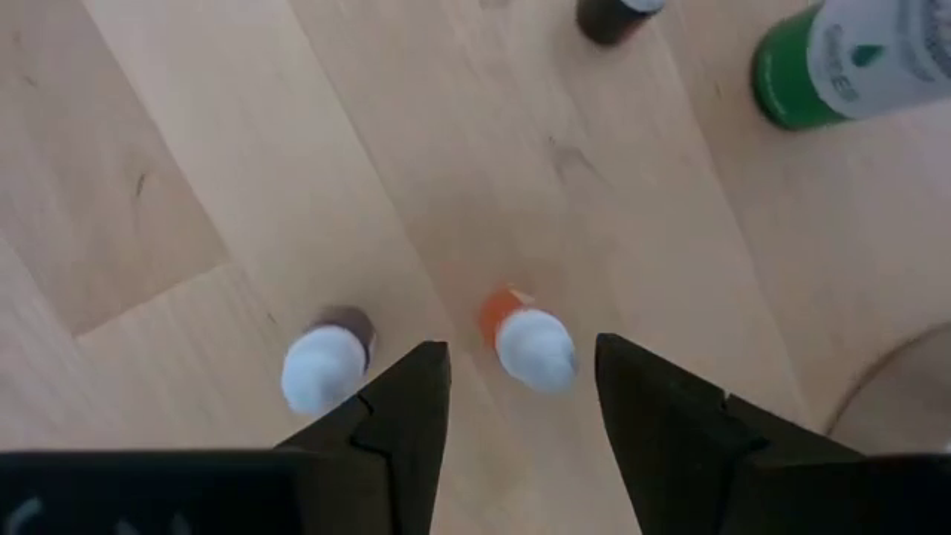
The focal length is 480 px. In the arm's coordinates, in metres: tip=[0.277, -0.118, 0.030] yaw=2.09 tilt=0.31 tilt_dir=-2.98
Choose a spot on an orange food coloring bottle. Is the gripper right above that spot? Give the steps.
Orange food coloring bottle: at (523, 341)
Spot straight below the gripper: (526, 353)
Offset right in the picture ≈ -0.002 m
Offset up in the picture ≈ 0.003 m
Picture right, in the arm's axes = (cos(yaw), sin(yaw)) = (cos(2.09), sin(2.09)) = (-0.496, 0.868)
Picture up, in the arm's axes = (-sin(yaw), cos(yaw)) = (-0.868, -0.496)
Move = offset right × picture right + offset up × picture up = -0.002 × (-0.496, 0.868) + 0.003 × (-0.868, -0.496) = (-0.002, -0.003) m
Goal = tip + move = (0.277, -0.118) + (-0.002, -0.003) = (0.275, -0.121) m
Length of the move = √((-0.002)² + (-0.003)²) = 0.004 m
Lined up (within 0.02 m)? 0.004 < 0.02, so yes
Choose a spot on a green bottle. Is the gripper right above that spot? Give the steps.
Green bottle: at (840, 60)
Spot straight below the gripper: (526, 353)
Offset right in the picture ≈ 0.080 m
Offset up in the picture ≈ 0.071 m
Picture right, in the arm's axes = (cos(yaw), sin(yaw)) = (cos(2.09), sin(2.09)) = (-0.496, 0.868)
Picture up, in the arm's axes = (-sin(yaw), cos(yaw)) = (-0.868, -0.496)
Move = offset right × picture right + offset up × picture up = 0.080 × (-0.496, 0.868) + 0.071 × (-0.868, -0.496) = (-0.101, 0.034) m
Goal = tip + move = (0.277, -0.118) + (-0.101, 0.034) = (0.176, -0.084) m
Length of the move = √((-0.101)² + 0.034²) = 0.107 m
Lined up (within 0.02 m)? 0.107 ≥ 0.02, so no
